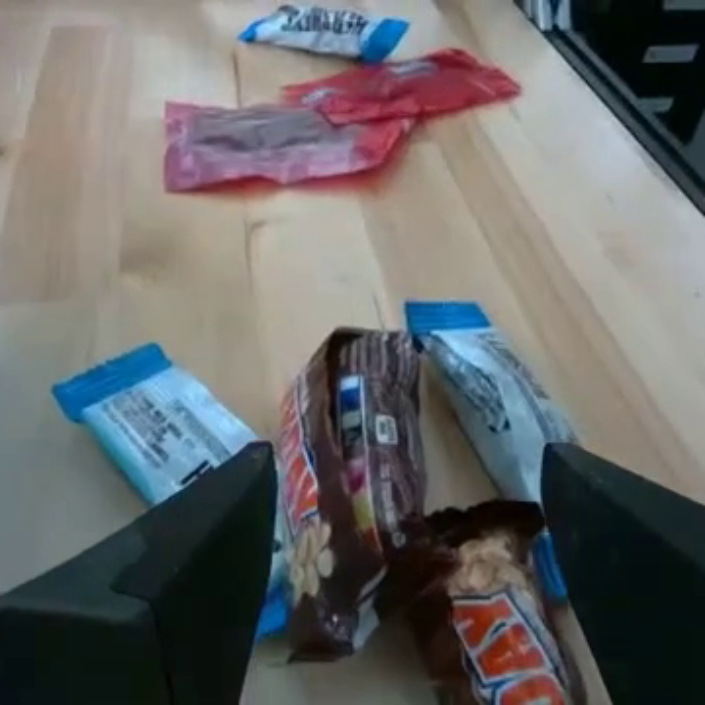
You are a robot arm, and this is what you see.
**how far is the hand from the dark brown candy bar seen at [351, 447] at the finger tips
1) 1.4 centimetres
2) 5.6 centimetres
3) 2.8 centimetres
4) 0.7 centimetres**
3

